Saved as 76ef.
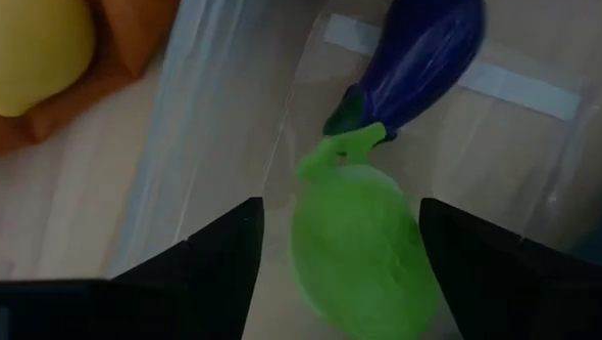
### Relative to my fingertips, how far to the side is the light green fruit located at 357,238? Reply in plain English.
The arm's lateral step to align the jaws with the light green fruit located at 357,238 is 0.004m to the right.

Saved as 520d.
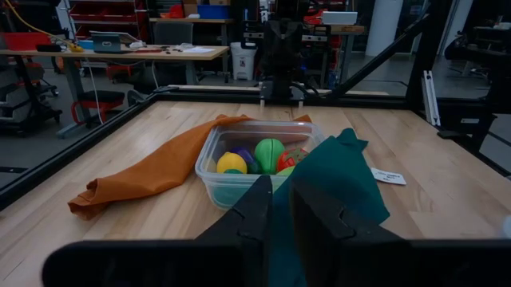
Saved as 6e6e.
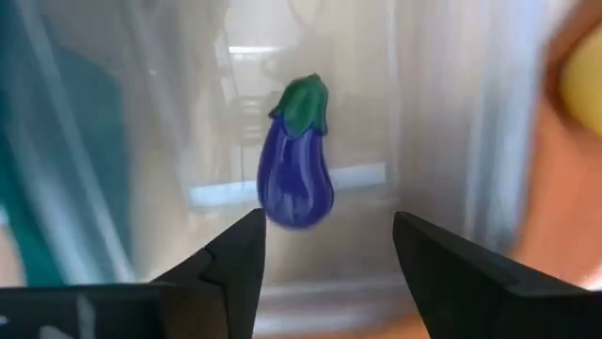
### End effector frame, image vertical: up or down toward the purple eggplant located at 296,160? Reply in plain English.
Pointing the TCP at the purple eggplant located at 296,160 means moving it in the image up.

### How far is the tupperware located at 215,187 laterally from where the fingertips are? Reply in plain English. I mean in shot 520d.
To be in line with the tupperware located at 215,187, the fingertips should slide 0.059m to the left.

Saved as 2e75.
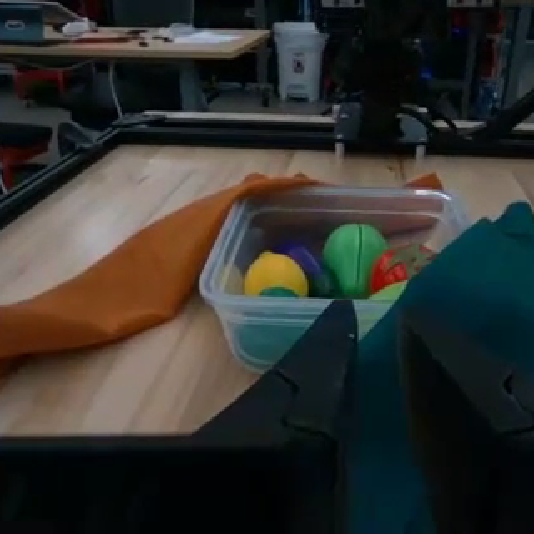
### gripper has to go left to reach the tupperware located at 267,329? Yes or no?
yes

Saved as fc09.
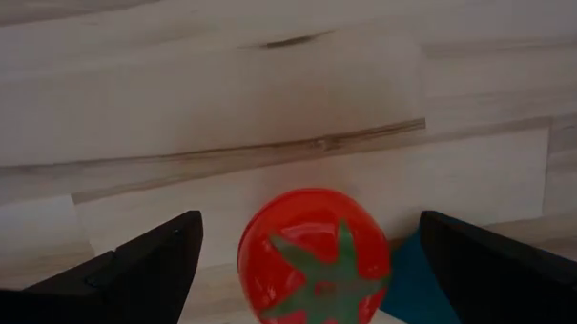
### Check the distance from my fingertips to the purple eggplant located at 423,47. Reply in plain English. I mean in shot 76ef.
The purple eggplant located at 423,47 sits 0.062m from the gripper's fingertips.

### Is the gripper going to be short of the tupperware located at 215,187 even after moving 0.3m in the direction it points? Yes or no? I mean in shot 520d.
no

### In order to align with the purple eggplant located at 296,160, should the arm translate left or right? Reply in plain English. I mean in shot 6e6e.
To grasp the purple eggplant located at 296,160, the jaws have to slide left.

